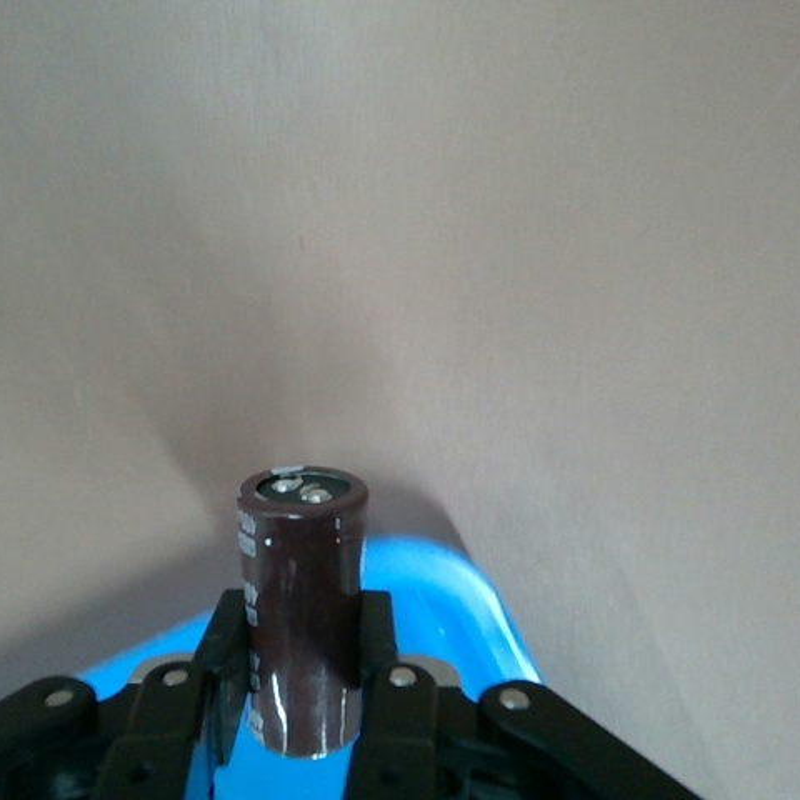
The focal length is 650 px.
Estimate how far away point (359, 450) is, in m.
0.215
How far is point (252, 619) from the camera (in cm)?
14.6
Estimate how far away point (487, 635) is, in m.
0.192
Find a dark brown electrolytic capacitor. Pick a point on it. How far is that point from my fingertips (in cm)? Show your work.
Where the fingertips would meet: at (304, 651), depth ≈ 16.4 cm
Dark brown electrolytic capacitor: at (300, 515), depth ≈ 13.4 cm
Forward = object depth − fingertip depth = 13.4 − 16.4 = -3.0 cm
Right of the fingertips ≈ 0.1 cm
Down from the fingertips ≈ -4.0 cm
Total distance = √(forward² + right² + down²) = √((-3.0)² + 0.1² + (-4.0)²) = 5.0 cm
